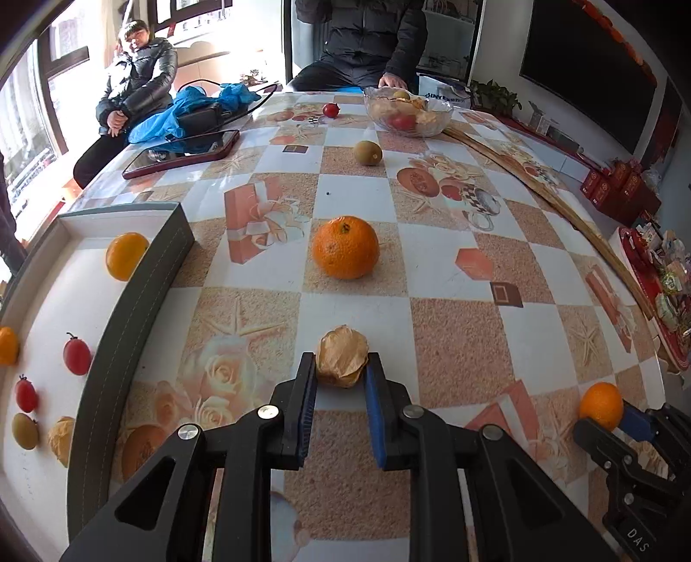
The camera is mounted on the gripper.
**Question:** Give me the range from the camera to the red tomato at (331, 109). Measure in centimeters.
**Answer:** about 31.0 cm

**Question:** Is point (368, 308) nearer to the camera than the kiwi at (368, 152), or the other way round?
**Answer:** point (368, 308)

**Question:** The grey tray at (130, 303) and the blue bag at (160, 125): which one is nearer to the camera?
**Answer:** the grey tray

**Question:** Of the two, the phone at (182, 154) and the tan papery-husked fruit at (341, 352), which one is farther back?
**Answer:** the phone

**Question:** the depth at point (468, 400)? Measure in centimeters.
**Answer:** about 11.9 cm

